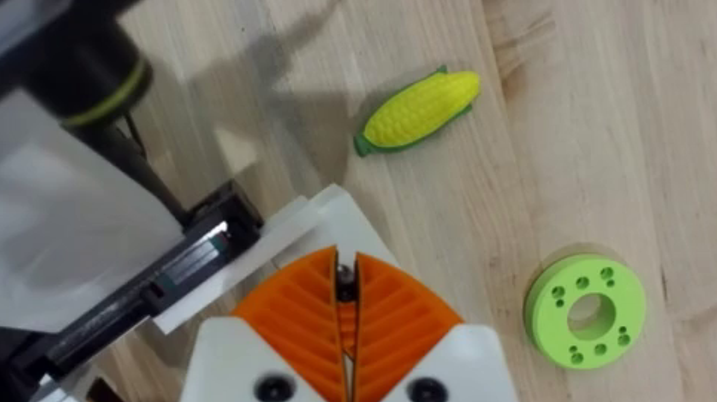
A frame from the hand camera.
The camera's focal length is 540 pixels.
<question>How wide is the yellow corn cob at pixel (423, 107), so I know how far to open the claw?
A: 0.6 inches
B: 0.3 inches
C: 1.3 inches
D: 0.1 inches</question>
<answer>C</answer>
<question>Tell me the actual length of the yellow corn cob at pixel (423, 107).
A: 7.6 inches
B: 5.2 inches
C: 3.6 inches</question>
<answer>C</answer>
